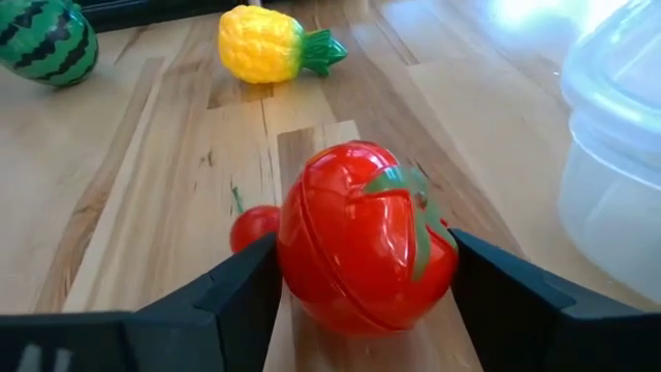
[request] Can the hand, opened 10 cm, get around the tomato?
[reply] Yes.
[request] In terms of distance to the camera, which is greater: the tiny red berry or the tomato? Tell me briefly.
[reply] The tiny red berry is deeper.
